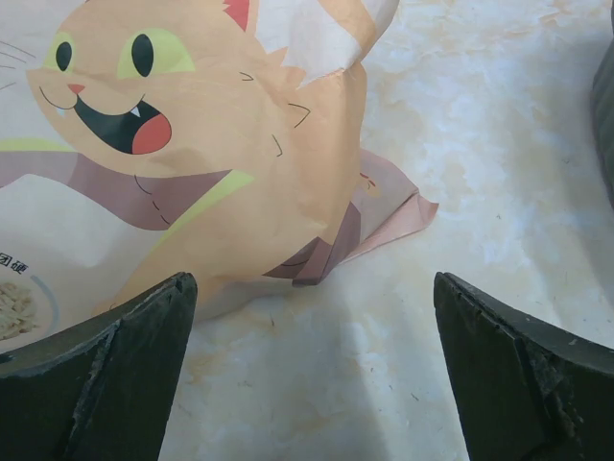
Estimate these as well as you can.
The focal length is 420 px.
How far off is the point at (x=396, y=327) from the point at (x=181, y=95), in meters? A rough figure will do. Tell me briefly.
Close to 0.14 m.
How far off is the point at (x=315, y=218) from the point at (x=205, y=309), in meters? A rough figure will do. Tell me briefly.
Close to 0.07 m.
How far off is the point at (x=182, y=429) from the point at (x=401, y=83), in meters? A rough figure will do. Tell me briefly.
Close to 0.25 m.
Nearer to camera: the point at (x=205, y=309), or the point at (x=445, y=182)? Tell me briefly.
Looks like the point at (x=205, y=309).
